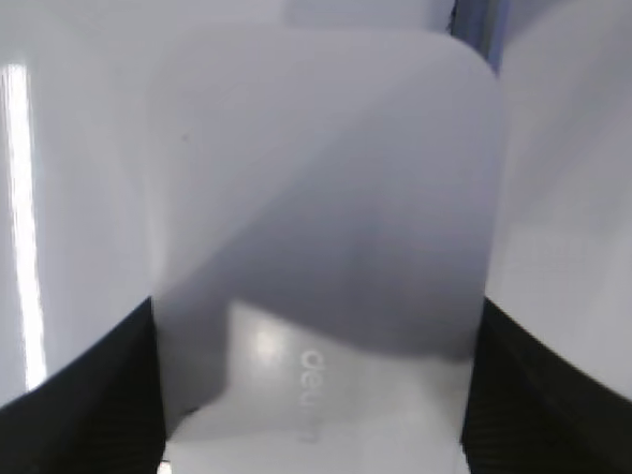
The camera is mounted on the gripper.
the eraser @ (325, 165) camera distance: 9 centimeters
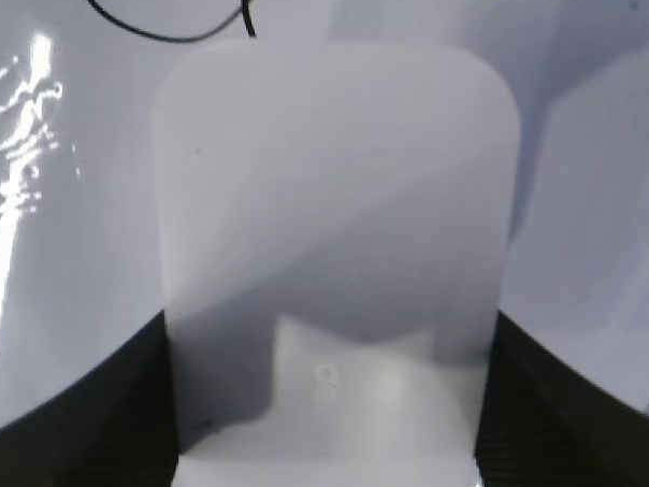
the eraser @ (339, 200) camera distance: 9 centimeters
